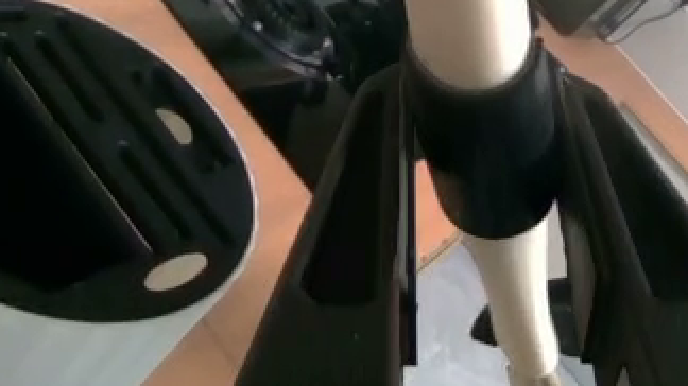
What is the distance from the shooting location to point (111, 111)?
0.805 feet

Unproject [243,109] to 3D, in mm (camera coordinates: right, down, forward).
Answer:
(-89, -77, 633)

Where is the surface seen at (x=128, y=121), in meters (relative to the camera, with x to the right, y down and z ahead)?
(-0.074, -0.025, 0.249)

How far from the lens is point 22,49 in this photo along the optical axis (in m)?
0.232

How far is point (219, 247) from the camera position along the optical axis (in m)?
0.241

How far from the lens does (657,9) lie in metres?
1.942

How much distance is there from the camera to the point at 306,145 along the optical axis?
0.670 metres

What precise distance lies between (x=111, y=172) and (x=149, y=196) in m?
0.014

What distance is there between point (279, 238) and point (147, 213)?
331mm

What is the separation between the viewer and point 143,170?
0.239 meters

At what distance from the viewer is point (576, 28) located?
1.708m

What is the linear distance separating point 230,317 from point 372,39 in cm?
50.7

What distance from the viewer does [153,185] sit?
0.782ft

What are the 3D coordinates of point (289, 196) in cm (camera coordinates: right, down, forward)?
(-4.5, 0.1, 60.8)

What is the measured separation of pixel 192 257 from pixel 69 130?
5.6cm

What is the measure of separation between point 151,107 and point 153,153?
0.022 metres

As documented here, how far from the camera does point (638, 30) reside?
1983 millimetres
